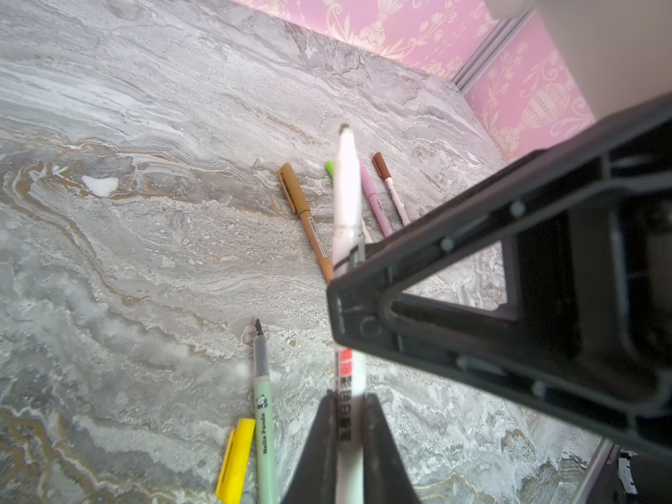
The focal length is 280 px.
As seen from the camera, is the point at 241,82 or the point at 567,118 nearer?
the point at 241,82

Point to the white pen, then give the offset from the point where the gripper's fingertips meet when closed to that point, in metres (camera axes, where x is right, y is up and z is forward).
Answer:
[347, 196], offset (-0.001, 0.065, -0.010)

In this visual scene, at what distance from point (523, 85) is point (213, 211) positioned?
2.498 ft

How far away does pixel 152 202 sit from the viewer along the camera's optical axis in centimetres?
23.7

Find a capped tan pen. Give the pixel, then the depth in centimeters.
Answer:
[304,219], 28.8 centimeters

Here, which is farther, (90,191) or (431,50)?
(431,50)

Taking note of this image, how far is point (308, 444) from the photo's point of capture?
73 millimetres

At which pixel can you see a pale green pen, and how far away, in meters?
(264,419), 0.195 meters

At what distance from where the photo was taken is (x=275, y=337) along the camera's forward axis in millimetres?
233

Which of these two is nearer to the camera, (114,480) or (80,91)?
(114,480)

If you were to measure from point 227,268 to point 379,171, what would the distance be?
24.4 centimetres

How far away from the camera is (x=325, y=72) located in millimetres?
448

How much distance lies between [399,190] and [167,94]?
0.946 ft

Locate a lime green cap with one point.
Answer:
[329,168]

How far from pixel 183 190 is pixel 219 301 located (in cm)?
10.0

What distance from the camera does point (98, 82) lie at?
10.39 inches

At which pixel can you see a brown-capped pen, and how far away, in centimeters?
(391, 187), 38.0 centimeters

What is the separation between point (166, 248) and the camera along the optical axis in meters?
0.23

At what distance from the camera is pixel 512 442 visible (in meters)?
0.29

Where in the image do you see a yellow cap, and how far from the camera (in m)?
(236, 458), 0.181 m

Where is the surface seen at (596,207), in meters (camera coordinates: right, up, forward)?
(0.054, 0.009, 0.056)

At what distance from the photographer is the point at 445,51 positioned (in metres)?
0.66

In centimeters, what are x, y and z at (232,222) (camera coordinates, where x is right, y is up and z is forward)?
(-9.2, 2.5, 26.1)
